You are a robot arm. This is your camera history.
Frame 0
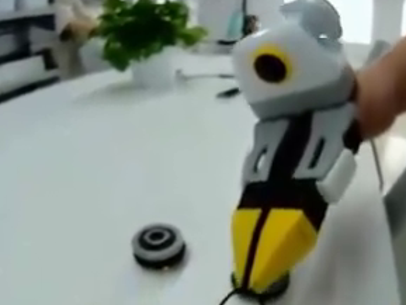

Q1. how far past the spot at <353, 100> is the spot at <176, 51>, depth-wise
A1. about 0.716 metres

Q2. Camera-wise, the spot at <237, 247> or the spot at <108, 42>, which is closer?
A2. the spot at <237, 247>

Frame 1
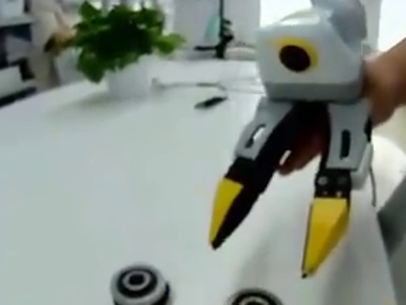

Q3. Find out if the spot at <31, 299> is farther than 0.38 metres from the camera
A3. no

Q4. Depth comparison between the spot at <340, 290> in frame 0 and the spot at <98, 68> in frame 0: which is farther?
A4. the spot at <98, 68> in frame 0

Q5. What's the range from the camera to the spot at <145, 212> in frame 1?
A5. about 0.310 metres

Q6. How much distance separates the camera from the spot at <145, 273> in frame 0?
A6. about 0.216 metres

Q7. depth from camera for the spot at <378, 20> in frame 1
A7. about 3.832 metres

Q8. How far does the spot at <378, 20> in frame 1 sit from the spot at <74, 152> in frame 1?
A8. about 4.958 metres

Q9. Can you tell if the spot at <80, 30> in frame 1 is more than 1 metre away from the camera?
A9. no

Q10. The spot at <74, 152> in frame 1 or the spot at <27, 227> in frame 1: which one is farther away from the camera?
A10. the spot at <74, 152> in frame 1

